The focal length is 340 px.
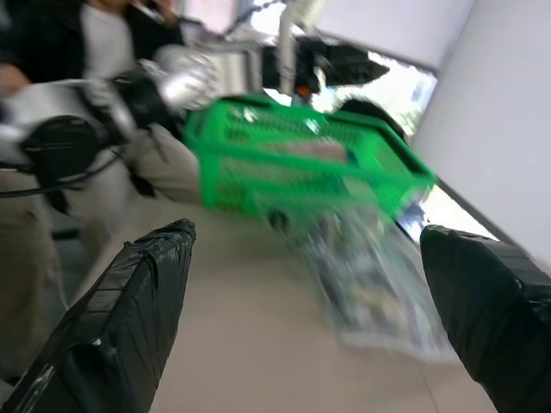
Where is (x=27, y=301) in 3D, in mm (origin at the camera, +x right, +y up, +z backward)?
(-621, -238, -842)

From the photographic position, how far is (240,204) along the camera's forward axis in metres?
0.551

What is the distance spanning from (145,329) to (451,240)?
2.92 inches

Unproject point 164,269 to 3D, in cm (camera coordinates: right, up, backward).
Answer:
(-2.4, -1.4, -7.5)

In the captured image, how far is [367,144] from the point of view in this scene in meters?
0.723

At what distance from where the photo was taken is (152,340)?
0.070m

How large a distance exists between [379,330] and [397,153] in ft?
1.286

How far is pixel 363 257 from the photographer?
39.1cm

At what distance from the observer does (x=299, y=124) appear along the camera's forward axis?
2.374 feet

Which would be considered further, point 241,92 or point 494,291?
point 241,92

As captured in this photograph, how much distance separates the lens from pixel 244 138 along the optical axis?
0.728 meters

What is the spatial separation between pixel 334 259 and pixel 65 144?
0.960ft

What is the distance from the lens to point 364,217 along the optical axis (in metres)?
0.457

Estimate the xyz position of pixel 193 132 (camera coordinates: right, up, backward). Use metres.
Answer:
(-0.112, 0.104, -0.474)

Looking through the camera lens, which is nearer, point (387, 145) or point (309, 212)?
point (309, 212)

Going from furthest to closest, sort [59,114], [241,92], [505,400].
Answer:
[241,92] > [59,114] > [505,400]

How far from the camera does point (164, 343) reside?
3.05 inches

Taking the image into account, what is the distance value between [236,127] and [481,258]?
0.680 m

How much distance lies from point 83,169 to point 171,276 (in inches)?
11.20

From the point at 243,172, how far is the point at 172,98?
0.182 metres

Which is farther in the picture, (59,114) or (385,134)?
(385,134)

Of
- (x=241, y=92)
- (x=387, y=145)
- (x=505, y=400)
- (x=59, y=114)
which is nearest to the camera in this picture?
(x=505, y=400)

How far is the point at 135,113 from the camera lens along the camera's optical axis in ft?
1.087
